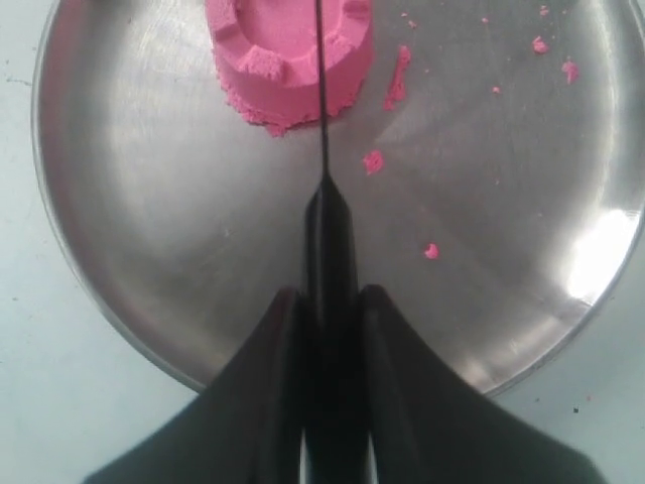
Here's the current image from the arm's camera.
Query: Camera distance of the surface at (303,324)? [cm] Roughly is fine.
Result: 10 centimetres
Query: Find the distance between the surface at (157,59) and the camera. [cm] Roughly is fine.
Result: 22 centimetres
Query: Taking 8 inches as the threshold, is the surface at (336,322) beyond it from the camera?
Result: no
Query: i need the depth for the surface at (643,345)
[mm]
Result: 229 millimetres
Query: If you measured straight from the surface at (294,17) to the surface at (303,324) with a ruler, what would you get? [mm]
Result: 106 millimetres
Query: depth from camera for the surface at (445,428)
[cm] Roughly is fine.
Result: 7 centimetres
